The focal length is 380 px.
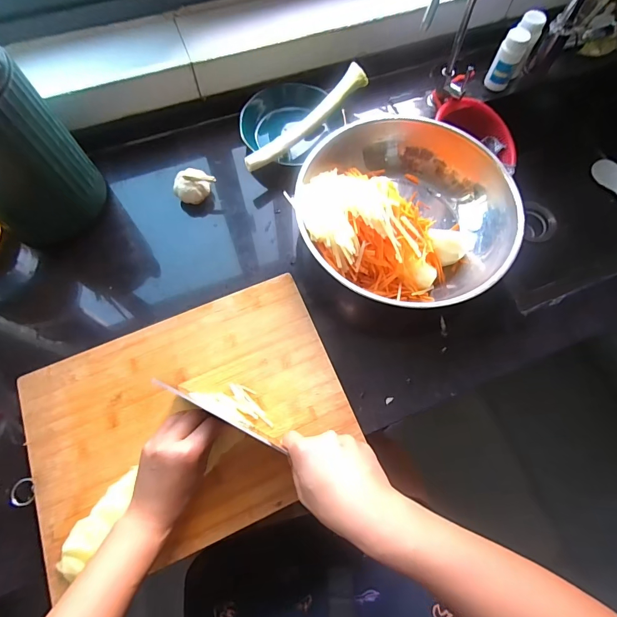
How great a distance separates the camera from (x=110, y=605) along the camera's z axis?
1.033 ft

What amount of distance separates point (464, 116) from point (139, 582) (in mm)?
849

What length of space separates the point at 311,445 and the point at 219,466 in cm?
15.1

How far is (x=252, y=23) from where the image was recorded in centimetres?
63.4

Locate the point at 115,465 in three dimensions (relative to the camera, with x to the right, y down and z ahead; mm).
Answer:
(-225, 182, 442)

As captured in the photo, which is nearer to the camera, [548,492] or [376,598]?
[376,598]

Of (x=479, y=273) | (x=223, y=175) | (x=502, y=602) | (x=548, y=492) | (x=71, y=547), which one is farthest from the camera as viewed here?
(x=548, y=492)

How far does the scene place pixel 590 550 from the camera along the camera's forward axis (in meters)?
1.457

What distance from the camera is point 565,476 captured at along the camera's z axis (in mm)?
1510

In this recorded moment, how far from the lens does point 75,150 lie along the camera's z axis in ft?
1.723

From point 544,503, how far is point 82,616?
182.1cm

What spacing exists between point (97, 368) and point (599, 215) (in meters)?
1.084

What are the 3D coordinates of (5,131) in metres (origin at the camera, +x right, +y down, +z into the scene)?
(-0.334, -0.195, 0.420)

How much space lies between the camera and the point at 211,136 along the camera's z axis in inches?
27.84

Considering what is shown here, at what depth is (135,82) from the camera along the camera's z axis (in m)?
0.582

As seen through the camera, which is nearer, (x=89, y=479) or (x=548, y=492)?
(x=89, y=479)

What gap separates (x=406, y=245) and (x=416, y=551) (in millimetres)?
350

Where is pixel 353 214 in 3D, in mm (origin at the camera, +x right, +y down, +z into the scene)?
(59, -122, 491)

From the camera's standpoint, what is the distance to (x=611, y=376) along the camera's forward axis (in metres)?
1.274

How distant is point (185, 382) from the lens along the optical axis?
474mm

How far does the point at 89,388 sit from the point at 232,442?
19.1cm

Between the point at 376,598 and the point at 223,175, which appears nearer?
the point at 376,598

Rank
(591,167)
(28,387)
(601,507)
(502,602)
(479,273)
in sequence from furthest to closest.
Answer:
(601,507) → (591,167) → (479,273) → (28,387) → (502,602)
